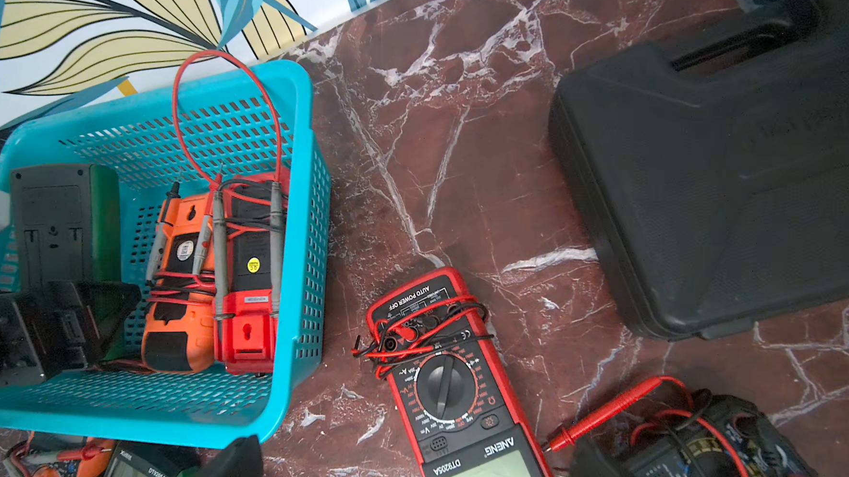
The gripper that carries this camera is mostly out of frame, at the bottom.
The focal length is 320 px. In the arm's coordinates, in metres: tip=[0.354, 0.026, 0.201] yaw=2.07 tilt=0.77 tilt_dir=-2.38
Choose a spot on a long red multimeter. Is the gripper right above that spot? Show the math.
Long red multimeter: at (461, 424)
Spot straight below the gripper: (463, 401)
Offset right in the picture ~ -0.001 m
Offset up in the picture ~ -0.015 m
Picture right, in the arm's axes = (cos(yaw), sin(yaw)) = (cos(2.07), sin(2.07)) = (-0.479, 0.878)
Picture up, in the arm's axes = (-sin(yaw), cos(yaw)) = (-0.878, -0.479)
Move = offset right * picture right + offset up * picture up = -0.001 * (-0.479, 0.878) + (-0.015) * (-0.878, -0.479) = (0.014, 0.006) m
New position = tip + move = (0.354, 0.026) + (0.014, 0.006) = (0.368, 0.032) m
Length of the move = sqrt(0.014**2 + 0.006**2) = 0.015 m
Lined up (within 0.02 m)? 0.015 < 0.02, so yes
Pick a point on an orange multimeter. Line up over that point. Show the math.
Orange multimeter: at (176, 285)
Spot straight below the gripper: (463, 401)
Offset right in the picture ~ -0.264 m
Offset up in the picture ~ 0.090 m
Picture right, in the arm's axes = (cos(yaw), sin(yaw)) = (cos(2.07), sin(2.07)) = (-0.479, 0.878)
Picture up, in the arm's axes = (-sin(yaw), cos(yaw)) = (-0.878, -0.479)
Move = offset right * picture right + offset up * picture up = -0.264 * (-0.479, 0.878) + 0.090 * (-0.878, -0.479) = (0.047, -0.275) m
New position = tip + move = (0.354, 0.026) + (0.047, -0.275) = (0.401, -0.249) m
Length of the move = sqrt(0.047**2 + (-0.275)**2) = 0.279 m
Lined up before moving (within 0.02 m)? 0.279 >= 0.02, so no
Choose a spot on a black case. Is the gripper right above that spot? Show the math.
Black case: at (731, 184)
Spot straight below the gripper: (463, 401)
Offset right in the picture ~ 0.169 m
Offset up in the picture ~ 0.123 m
Picture right, in the arm's axes = (cos(yaw), sin(yaw)) = (cos(2.07), sin(2.07)) = (-0.479, 0.878)
Picture up, in the arm's axes = (-sin(yaw), cos(yaw)) = (-0.878, -0.479)
Move = offset right * picture right + offset up * picture up = 0.169 * (-0.479, 0.878) + 0.123 * (-0.878, -0.479) = (-0.189, 0.089) m
New position = tip + move = (0.354, 0.026) + (-0.189, 0.089) = (0.165, 0.115) m
Length of the move = sqrt((-0.189)**2 + 0.089**2) = 0.209 m
Lined up (within 0.02 m)? 0.209 >= 0.02, so no
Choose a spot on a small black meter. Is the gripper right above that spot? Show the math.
Small black meter: at (717, 473)
Spot straight below the gripper: (463, 401)
Offset right in the picture ~ 0.149 m
Offset up in the picture ~ -0.033 m
Picture right, in the arm's axes = (cos(yaw), sin(yaw)) = (cos(2.07), sin(2.07)) = (-0.479, 0.878)
Picture up, in the arm's axes = (-sin(yaw), cos(yaw)) = (-0.878, -0.479)
Move = offset right * picture right + offset up * picture up = 0.149 * (-0.479, 0.878) + (-0.033) * (-0.878, -0.479) = (-0.042, 0.147) m
New position = tip + move = (0.354, 0.026) + (-0.042, 0.147) = (0.312, 0.173) m
Length of the move = sqrt((-0.042)**2 + 0.147**2) = 0.153 m
Lined up (within 0.02 m)? 0.153 >= 0.02, so no
